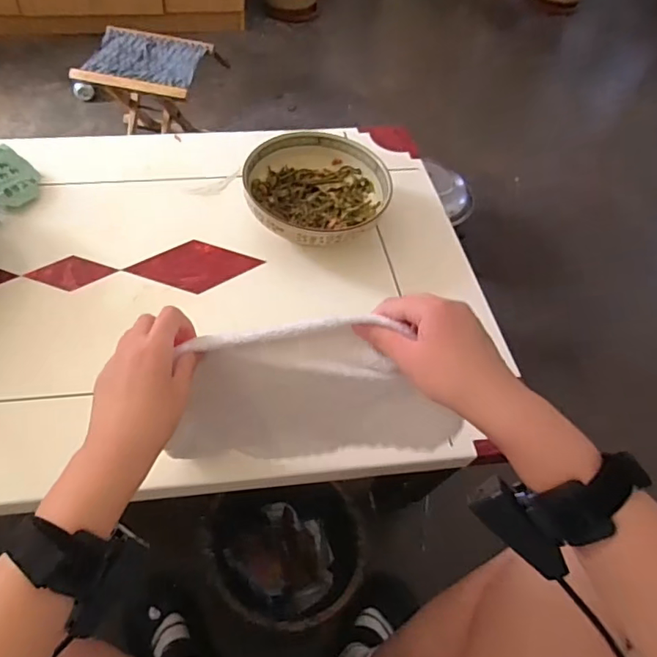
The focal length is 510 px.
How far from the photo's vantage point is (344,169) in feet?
2.777

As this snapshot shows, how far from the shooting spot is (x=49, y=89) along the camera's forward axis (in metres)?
1.550

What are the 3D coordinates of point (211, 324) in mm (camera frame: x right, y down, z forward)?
(-166, -6, 689)

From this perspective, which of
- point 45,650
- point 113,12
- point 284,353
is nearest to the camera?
point 45,650

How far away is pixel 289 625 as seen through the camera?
66.3cm

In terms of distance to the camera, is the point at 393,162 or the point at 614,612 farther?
the point at 393,162

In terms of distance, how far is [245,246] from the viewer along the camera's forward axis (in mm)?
760

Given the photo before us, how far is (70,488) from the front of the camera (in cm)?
30.8

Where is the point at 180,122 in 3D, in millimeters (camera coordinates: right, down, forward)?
(-426, -584, 1389)

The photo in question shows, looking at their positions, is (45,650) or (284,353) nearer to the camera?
(45,650)

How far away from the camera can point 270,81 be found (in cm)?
203.0

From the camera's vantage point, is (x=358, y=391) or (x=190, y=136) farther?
(x=190, y=136)

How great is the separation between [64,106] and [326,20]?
1370 millimetres

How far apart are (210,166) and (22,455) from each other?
0.545 m

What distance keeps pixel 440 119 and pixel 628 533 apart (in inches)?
68.10

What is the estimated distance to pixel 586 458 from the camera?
345 mm

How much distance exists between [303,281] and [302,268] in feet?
0.077

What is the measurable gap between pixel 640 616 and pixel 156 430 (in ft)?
1.056

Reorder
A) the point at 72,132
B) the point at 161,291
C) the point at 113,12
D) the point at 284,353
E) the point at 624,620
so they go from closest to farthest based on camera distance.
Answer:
the point at 624,620 < the point at 284,353 < the point at 161,291 < the point at 72,132 < the point at 113,12

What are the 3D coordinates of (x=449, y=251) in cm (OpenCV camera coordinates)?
(17.4, -11.6, 79.6)

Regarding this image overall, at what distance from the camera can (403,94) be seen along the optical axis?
72.71 inches

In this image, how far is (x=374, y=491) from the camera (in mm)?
995

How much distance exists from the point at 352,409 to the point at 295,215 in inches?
16.00
